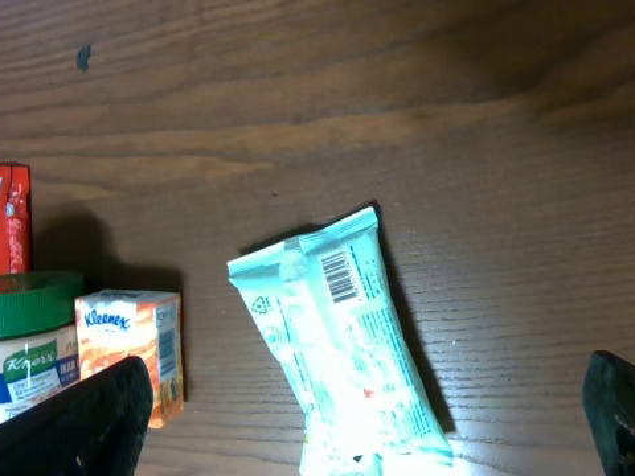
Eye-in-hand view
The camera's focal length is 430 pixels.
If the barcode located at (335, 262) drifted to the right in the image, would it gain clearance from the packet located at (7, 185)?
yes
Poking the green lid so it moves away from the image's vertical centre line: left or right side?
right
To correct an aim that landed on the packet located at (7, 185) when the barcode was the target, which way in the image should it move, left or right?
right
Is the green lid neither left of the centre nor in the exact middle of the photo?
no
